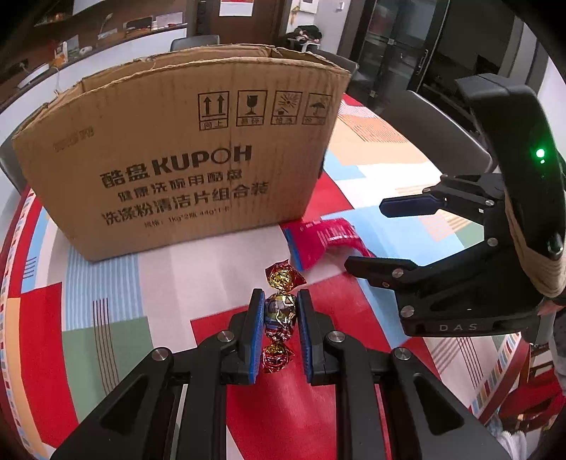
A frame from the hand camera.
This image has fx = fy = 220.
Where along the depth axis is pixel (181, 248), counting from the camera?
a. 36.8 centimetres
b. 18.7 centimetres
b
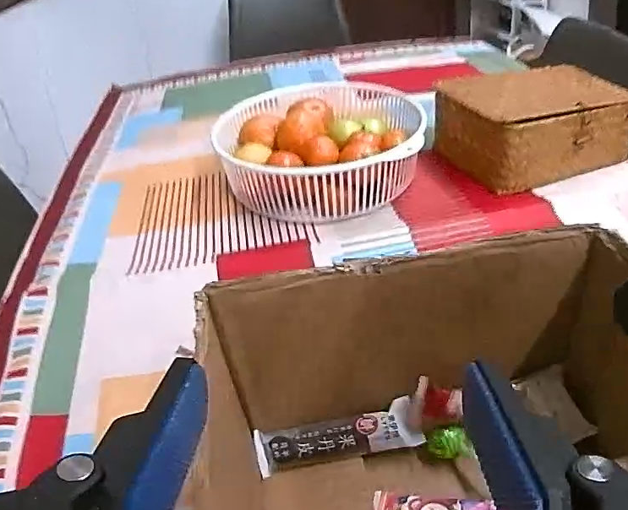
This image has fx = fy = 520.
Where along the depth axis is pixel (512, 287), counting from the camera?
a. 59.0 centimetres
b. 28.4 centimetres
b
